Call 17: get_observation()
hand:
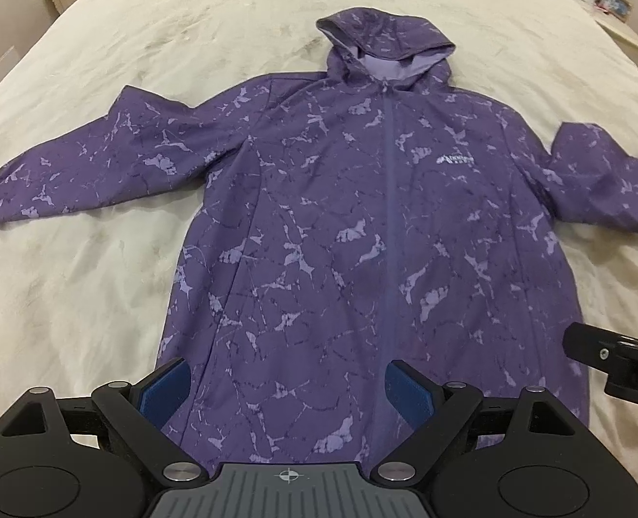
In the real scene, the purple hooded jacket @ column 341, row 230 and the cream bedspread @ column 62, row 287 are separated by 29 centimetres, point to point.
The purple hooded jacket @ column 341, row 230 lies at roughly 34 centimetres from the camera.
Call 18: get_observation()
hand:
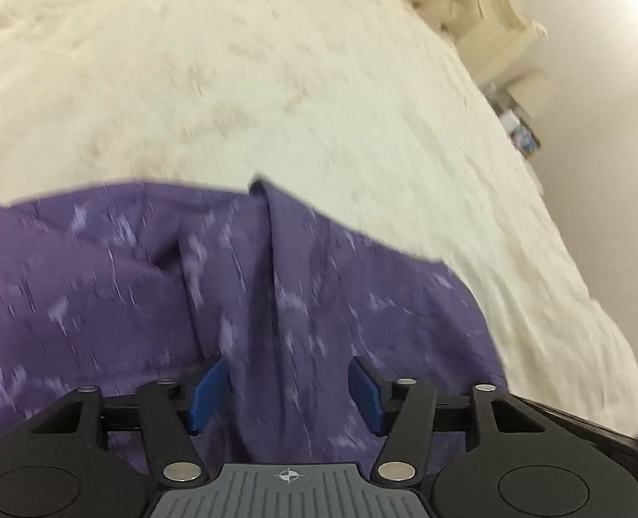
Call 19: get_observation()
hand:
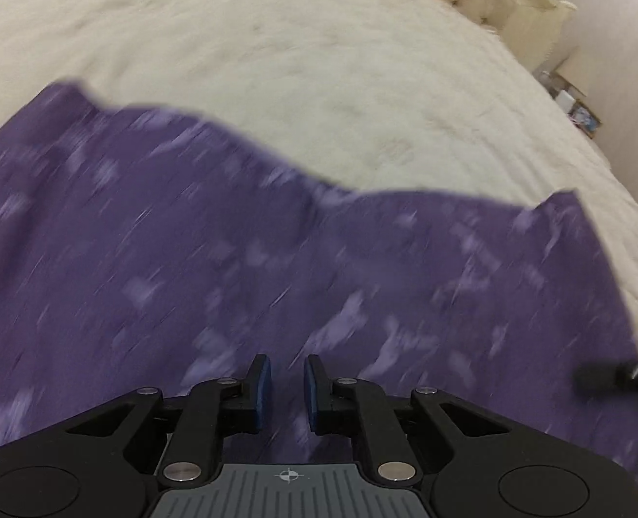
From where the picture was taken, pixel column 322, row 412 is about 9 centimetres away.
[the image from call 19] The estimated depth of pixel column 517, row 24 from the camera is 113 centimetres.
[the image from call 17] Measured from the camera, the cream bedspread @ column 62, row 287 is 31 centimetres away.
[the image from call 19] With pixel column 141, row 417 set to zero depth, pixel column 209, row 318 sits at 7 centimetres.
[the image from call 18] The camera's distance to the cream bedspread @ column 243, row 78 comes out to 33 centimetres.
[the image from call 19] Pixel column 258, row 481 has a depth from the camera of 6 centimetres.
